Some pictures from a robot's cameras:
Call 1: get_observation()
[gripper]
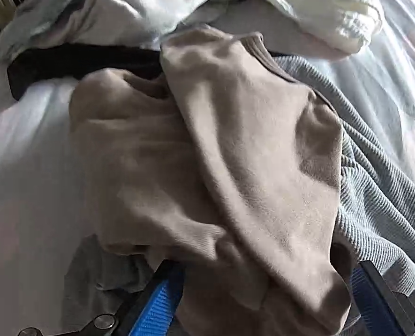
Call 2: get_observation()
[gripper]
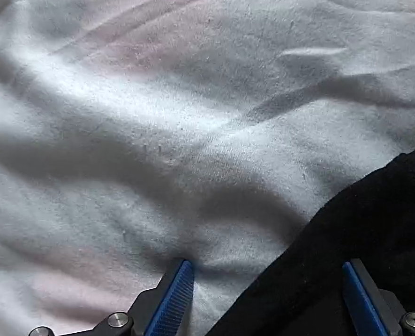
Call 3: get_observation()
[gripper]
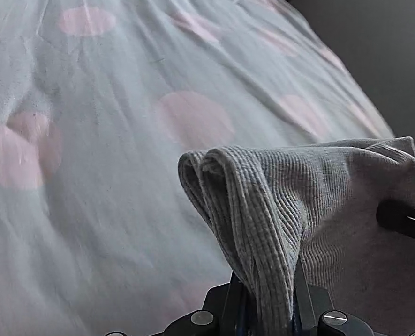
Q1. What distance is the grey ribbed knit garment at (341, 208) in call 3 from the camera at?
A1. Around 14.1 centimeters.

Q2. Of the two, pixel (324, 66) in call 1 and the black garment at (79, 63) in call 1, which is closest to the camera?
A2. Pixel (324, 66) in call 1 is closest.

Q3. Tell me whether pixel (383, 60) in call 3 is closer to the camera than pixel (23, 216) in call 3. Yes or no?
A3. no

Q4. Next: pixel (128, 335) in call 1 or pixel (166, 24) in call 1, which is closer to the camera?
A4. Pixel (128, 335) in call 1, by the look of it.

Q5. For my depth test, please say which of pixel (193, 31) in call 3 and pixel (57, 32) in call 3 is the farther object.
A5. It would be pixel (193, 31) in call 3.

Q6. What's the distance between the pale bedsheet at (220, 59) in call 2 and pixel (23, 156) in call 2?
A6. About 10.4 centimeters apart.

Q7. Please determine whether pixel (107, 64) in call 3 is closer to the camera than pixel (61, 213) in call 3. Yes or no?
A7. no

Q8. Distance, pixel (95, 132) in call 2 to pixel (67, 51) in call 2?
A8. ~4.8 centimeters

